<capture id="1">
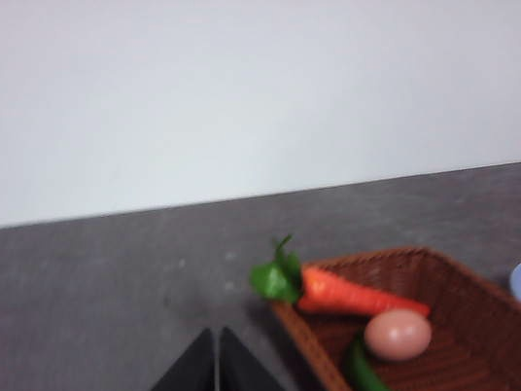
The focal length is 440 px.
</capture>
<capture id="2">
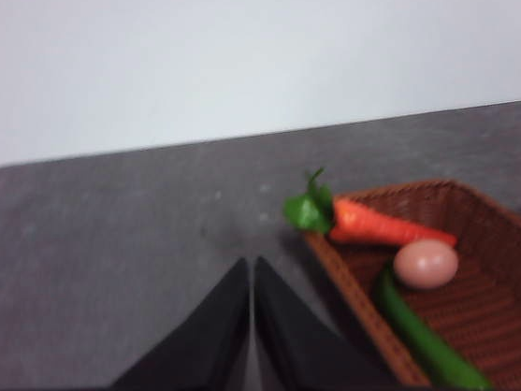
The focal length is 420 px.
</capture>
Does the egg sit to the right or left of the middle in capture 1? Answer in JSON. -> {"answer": "right"}
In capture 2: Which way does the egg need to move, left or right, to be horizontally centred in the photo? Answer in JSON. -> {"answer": "left"}
